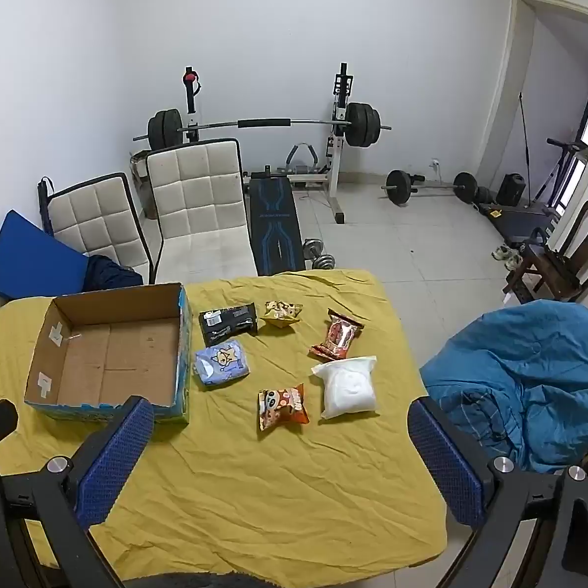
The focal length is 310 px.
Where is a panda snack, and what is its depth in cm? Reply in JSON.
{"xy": [283, 405], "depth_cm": 49.9}
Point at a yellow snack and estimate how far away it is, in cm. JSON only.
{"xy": [280, 314], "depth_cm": 62.1}
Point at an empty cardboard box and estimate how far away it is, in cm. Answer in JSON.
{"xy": [114, 357], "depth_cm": 57.8}
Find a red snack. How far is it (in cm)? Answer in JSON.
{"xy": [336, 342], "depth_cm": 59.8}
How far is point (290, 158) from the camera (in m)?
2.087
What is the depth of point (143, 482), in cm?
43.3
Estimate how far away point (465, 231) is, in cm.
205.7
